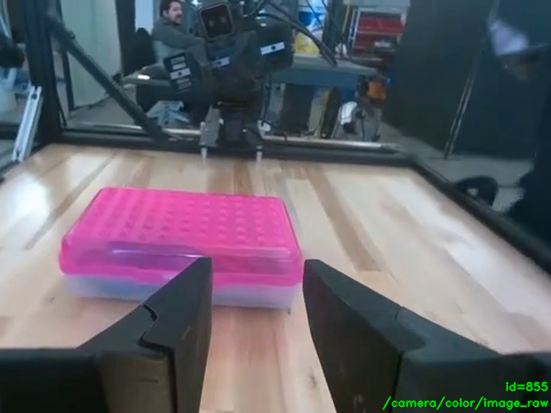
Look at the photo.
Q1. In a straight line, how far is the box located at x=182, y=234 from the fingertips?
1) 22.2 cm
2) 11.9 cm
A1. 1) 22.2 cm

